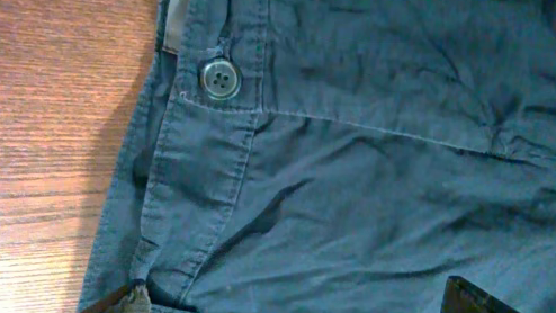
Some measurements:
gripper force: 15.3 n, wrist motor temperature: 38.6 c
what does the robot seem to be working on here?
probably handling or folding a garment
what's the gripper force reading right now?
the gripper force reads 15.3 n.
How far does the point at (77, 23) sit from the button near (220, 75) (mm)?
63mm
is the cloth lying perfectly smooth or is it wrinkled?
a bit wrinkled
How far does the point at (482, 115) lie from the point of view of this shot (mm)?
214mm
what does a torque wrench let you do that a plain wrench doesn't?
it lets you tighten a bolt to a specific torque.
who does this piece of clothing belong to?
can't tell from the photo
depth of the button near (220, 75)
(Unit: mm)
176mm
